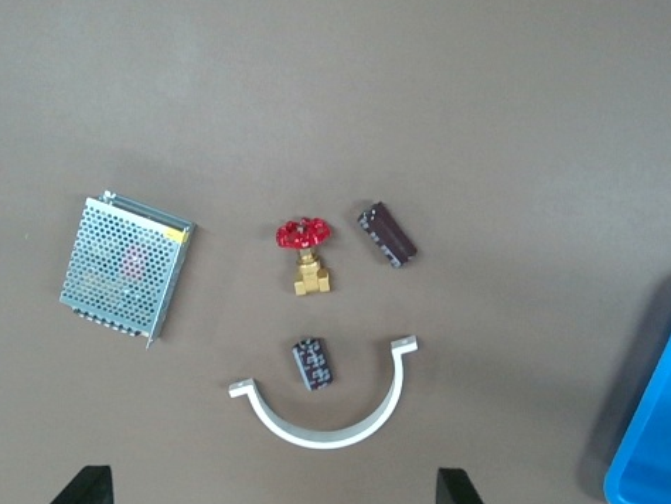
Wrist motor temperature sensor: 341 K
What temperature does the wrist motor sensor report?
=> The wrist motor sensor reports 341 K.
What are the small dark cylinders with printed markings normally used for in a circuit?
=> They are normally used to store and release electrical charge.
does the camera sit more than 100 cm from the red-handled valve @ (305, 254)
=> no
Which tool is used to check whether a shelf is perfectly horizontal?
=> A spirit level
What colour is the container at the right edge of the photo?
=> The container at the right edge is blue.
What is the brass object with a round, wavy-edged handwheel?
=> It is a valve.
